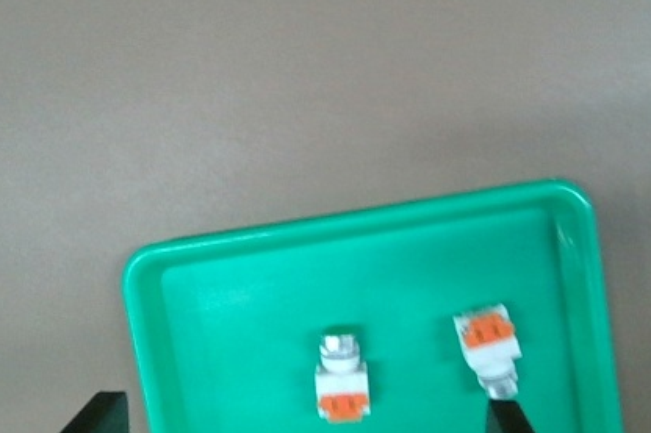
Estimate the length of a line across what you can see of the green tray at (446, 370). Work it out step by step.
Physical size ≈ 33.4 cm
Edges: (149, 418), (609, 344)
Size in pixels = √((609 − 149)² + (418 − 344)²) = 466 px
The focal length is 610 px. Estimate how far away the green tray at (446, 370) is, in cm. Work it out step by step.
Depth = focal length × physical size ÷ size in pixels = 610 × 33.4 ÷ 466 = 43.7 cm
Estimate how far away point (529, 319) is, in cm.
45.2
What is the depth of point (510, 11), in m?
0.44
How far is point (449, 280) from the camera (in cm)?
45.0
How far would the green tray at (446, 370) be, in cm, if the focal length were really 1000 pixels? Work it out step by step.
Depth = focal length × physical size ÷ size in pixels = 1000 × 33.4 ÷ 466 = 71.7 cm
